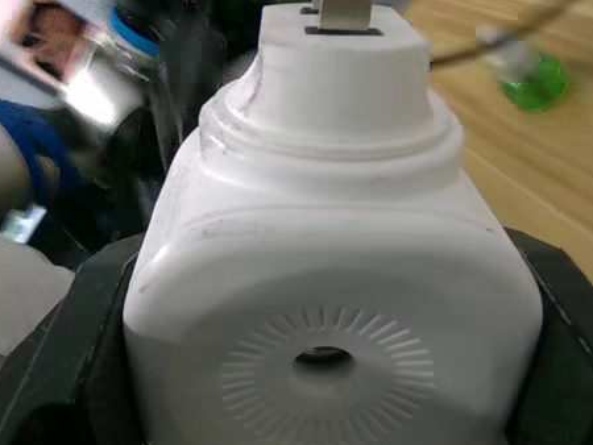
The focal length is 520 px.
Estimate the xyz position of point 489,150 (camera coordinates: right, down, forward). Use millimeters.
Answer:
(159, -60, 430)

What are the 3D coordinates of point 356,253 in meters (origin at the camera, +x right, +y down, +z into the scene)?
(0.007, 0.004, 0.061)

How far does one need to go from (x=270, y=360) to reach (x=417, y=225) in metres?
0.027

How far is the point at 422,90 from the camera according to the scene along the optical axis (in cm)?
6.5

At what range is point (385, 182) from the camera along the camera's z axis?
0.064m

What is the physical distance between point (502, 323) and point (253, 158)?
38mm

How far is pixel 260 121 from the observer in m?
0.065

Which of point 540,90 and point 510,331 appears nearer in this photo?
point 510,331

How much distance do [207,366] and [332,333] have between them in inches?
0.68

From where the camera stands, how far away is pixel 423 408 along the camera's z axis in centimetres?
7.7

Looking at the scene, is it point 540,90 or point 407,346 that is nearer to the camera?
point 407,346

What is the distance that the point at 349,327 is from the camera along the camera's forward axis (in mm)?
68

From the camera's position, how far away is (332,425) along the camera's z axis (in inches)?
3.11

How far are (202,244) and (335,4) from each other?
3.5cm

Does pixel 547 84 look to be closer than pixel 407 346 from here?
No

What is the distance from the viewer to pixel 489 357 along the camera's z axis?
2.79 inches

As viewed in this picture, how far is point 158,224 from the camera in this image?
0.070 metres

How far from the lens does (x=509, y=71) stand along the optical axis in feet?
1.265

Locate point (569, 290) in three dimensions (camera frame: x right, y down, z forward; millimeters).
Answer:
(37, 9, 72)

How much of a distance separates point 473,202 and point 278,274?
0.092 feet
